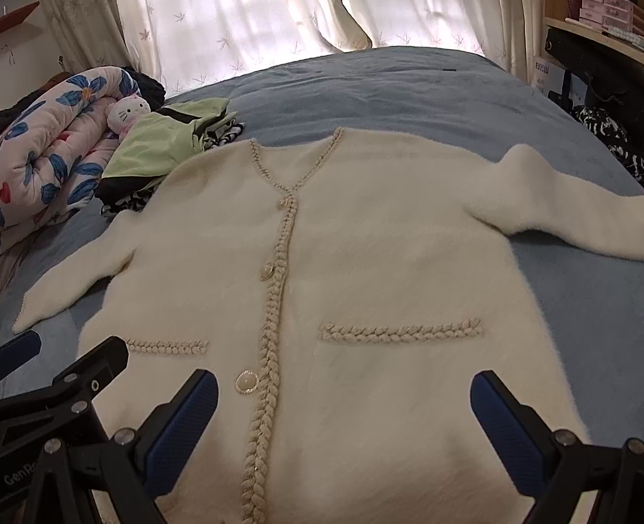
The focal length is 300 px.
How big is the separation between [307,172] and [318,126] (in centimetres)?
18.3

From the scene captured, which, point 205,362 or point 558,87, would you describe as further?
point 558,87

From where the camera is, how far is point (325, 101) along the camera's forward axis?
661 millimetres

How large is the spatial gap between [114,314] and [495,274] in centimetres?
45.9

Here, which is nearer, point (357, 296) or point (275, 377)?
point (275, 377)

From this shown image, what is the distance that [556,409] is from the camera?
156mm

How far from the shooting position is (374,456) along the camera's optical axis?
17.3 cm

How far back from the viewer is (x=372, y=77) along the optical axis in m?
0.741

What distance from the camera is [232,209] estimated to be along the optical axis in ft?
1.417

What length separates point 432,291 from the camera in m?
0.269

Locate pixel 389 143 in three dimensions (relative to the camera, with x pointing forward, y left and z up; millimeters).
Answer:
(470, -109, 200)

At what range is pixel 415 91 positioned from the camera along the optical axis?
0.632 m

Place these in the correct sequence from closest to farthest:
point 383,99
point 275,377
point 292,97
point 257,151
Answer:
point 275,377 < point 257,151 < point 383,99 < point 292,97

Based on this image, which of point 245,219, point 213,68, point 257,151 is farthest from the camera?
point 213,68

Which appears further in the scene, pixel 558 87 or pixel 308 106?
pixel 558 87

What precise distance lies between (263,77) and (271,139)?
0.633 metres

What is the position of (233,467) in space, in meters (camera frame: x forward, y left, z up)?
(0.177, 0.068, -0.147)

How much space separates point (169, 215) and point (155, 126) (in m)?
0.320

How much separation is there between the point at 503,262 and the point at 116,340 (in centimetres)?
33.5

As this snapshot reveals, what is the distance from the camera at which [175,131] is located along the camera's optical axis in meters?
0.580

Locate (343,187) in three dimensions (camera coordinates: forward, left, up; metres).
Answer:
(0.411, -0.029, 0.104)

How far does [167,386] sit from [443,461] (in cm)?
24.6

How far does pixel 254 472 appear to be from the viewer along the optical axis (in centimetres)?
17.1
